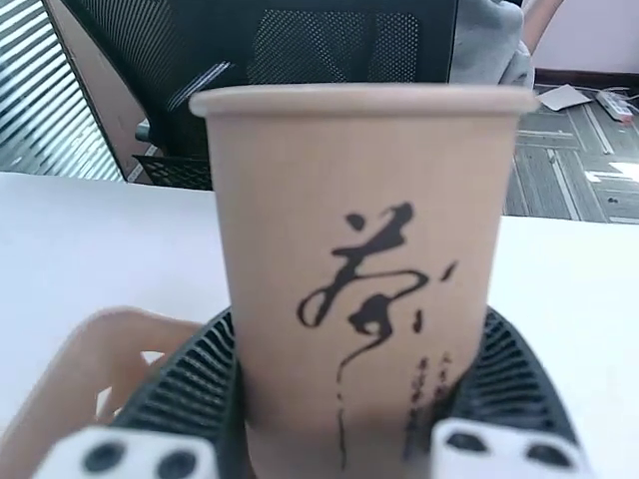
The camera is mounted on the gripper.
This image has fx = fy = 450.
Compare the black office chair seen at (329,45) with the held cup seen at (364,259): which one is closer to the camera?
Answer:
the held cup
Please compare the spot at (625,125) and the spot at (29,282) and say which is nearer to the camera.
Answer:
the spot at (29,282)
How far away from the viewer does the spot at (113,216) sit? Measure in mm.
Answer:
about 436 mm
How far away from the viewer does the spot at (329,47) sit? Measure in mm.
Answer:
about 433 mm
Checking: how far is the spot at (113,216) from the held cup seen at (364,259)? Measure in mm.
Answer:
about 412 mm
